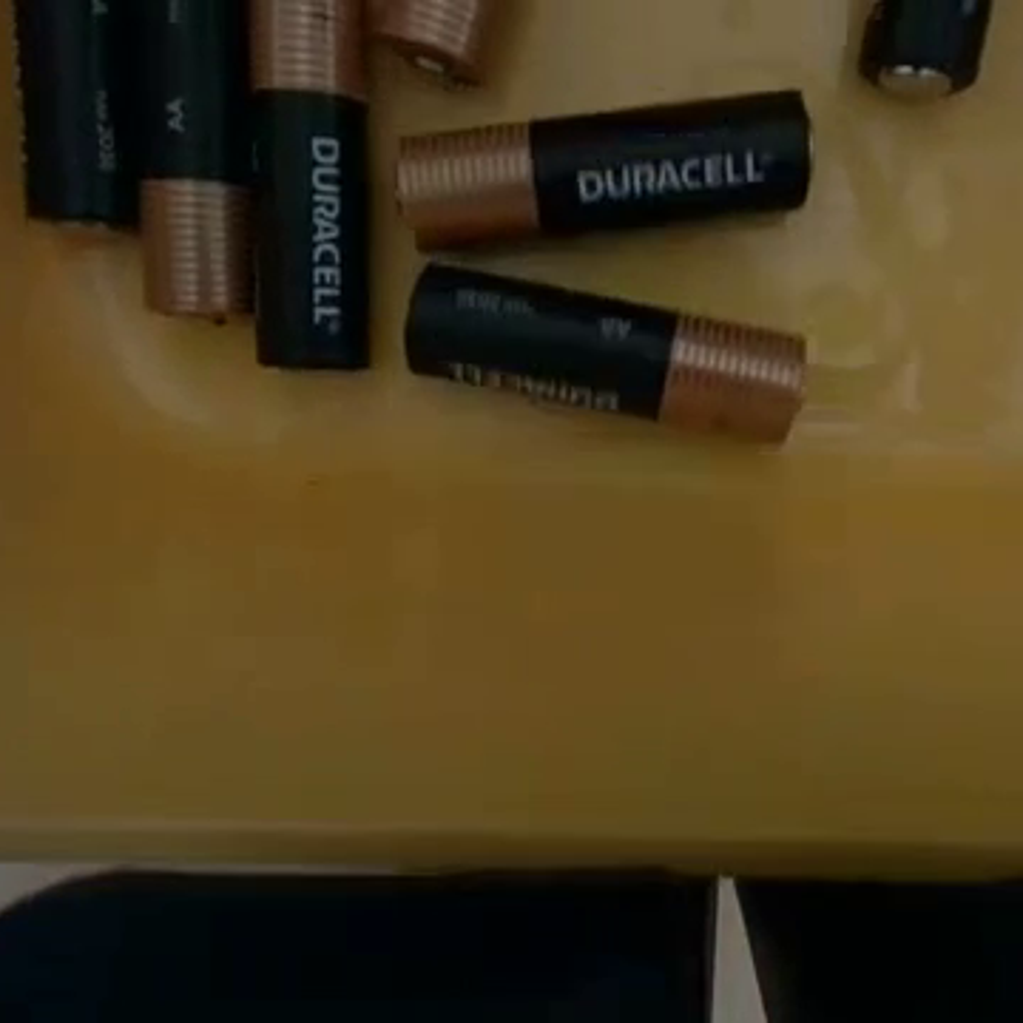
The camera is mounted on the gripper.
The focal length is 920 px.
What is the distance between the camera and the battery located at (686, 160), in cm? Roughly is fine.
~11 cm
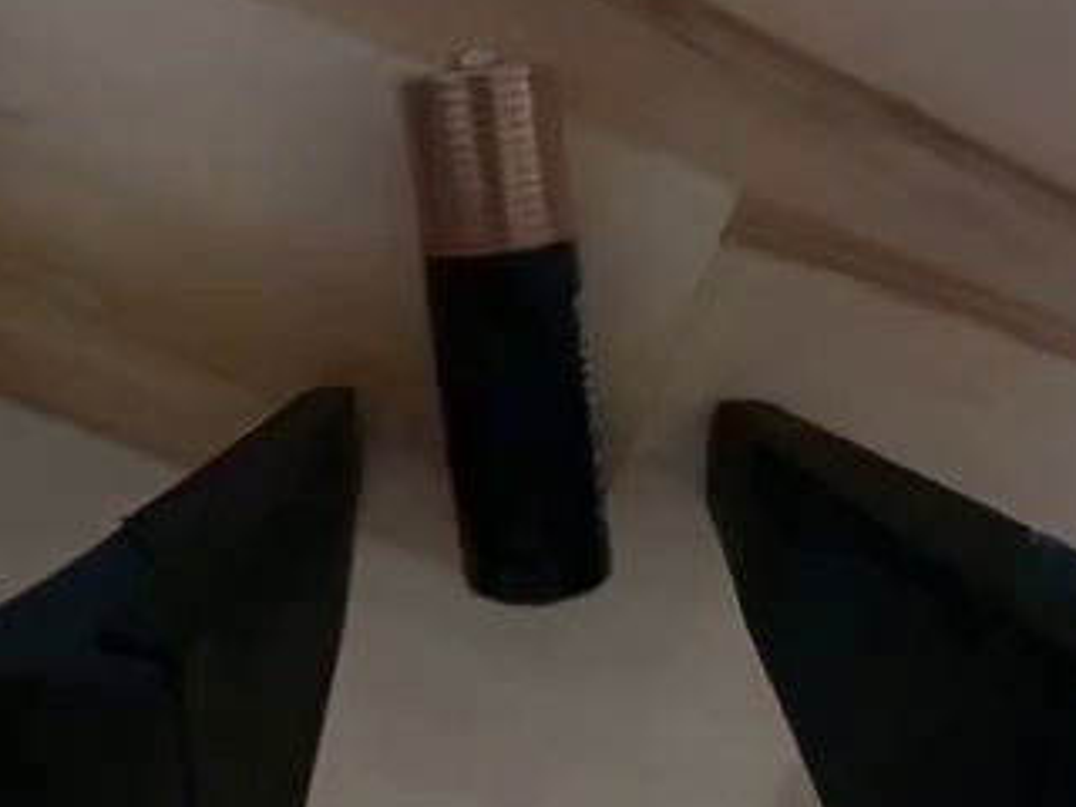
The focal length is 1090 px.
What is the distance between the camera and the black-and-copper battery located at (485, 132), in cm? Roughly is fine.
~10 cm
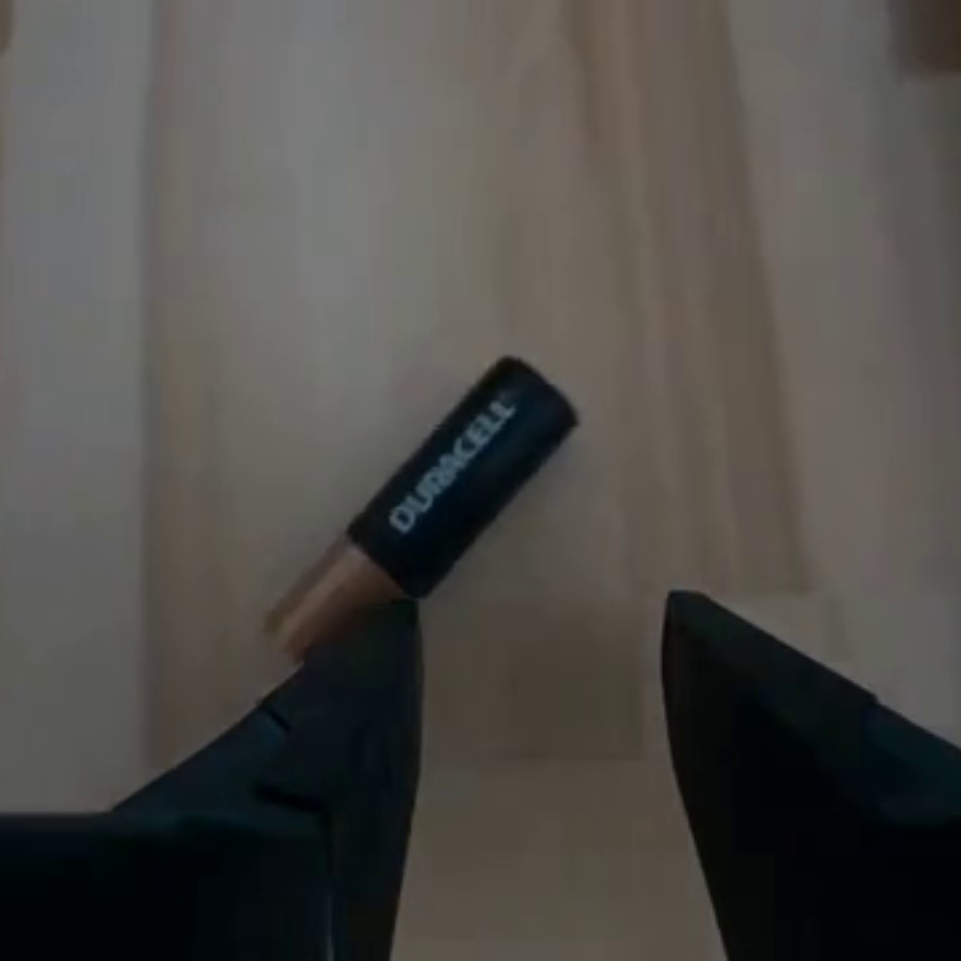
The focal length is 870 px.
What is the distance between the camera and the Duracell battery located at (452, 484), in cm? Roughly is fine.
~11 cm
